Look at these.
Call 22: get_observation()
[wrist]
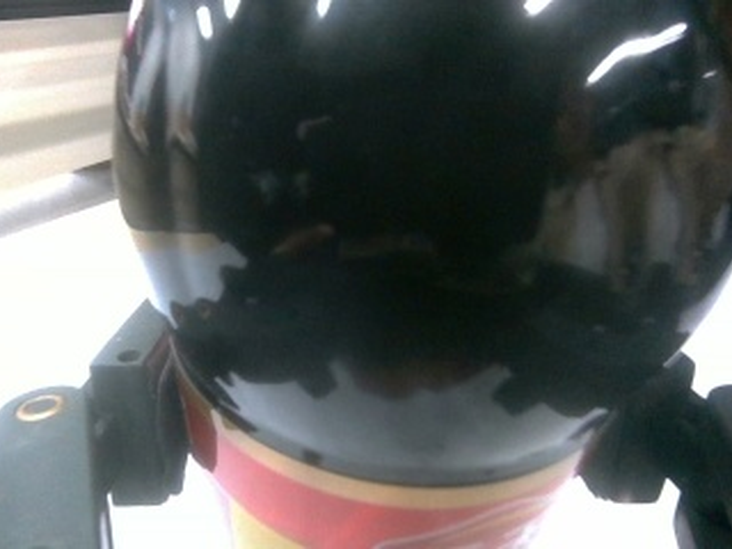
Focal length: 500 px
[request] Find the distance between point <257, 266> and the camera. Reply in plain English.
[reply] About 5.2 centimetres.
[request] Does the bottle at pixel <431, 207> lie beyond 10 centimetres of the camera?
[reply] No
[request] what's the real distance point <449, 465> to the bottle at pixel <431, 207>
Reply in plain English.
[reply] 3.5 centimetres or so.
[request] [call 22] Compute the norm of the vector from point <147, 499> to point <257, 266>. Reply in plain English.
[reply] Around 4.9 centimetres, point to point.
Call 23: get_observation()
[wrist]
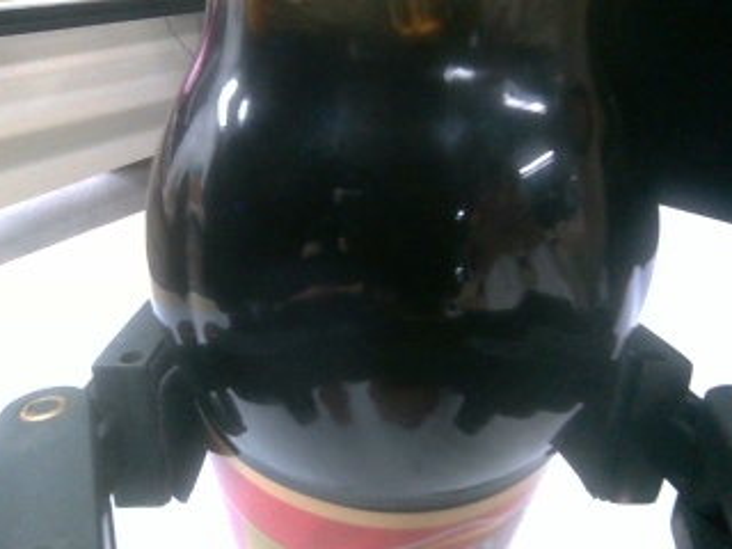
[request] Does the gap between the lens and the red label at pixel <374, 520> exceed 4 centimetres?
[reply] Yes
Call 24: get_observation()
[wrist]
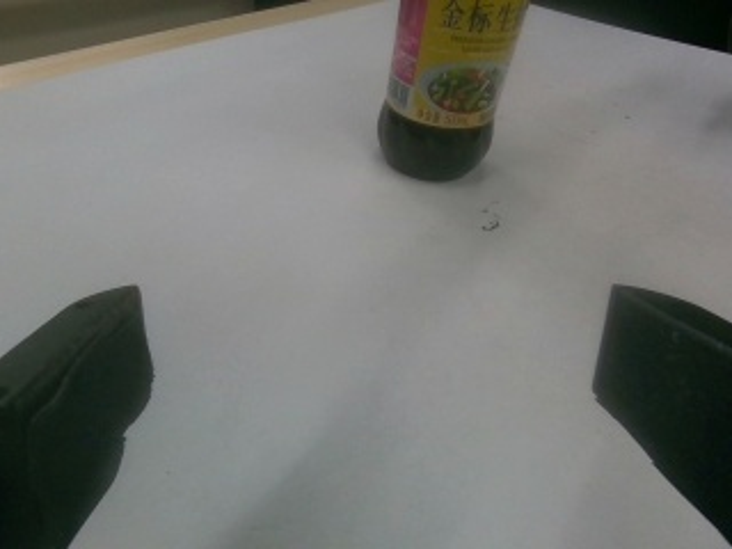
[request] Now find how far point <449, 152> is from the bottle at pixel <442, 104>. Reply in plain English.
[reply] Close to 2.8 centimetres.
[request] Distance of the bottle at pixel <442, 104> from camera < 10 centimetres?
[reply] No
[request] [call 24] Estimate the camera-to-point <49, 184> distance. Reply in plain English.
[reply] Looks like 24.5 centimetres.
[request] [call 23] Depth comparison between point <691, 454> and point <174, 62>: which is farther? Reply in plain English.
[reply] It would be point <174, 62>.
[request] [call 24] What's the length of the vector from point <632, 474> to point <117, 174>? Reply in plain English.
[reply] My estimate is 26.7 centimetres.
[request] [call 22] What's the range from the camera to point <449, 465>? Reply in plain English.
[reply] About 6.4 centimetres.
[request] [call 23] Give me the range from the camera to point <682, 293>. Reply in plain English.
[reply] The camera is 33.2 centimetres from point <682, 293>.
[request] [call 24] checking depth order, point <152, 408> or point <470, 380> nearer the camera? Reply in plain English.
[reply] Point <152, 408> is closer to the camera.
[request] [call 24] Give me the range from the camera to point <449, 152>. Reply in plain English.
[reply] Roughly 27.0 centimetres from the viewpoint.
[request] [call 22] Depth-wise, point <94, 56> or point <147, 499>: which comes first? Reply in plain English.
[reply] I'd say point <147, 499>.
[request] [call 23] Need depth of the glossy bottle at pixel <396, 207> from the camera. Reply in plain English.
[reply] Roughly 5.1 centimetres from the viewpoint.
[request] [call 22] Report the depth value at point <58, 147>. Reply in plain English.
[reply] Somewhere near 132.5 centimetres.
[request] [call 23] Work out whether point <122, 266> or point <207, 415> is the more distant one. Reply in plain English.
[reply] Probably point <122, 266>.
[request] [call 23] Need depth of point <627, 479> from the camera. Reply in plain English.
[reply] Looks like 8.1 centimetres.
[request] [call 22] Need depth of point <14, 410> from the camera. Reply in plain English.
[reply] 6.4 centimetres from the camera.
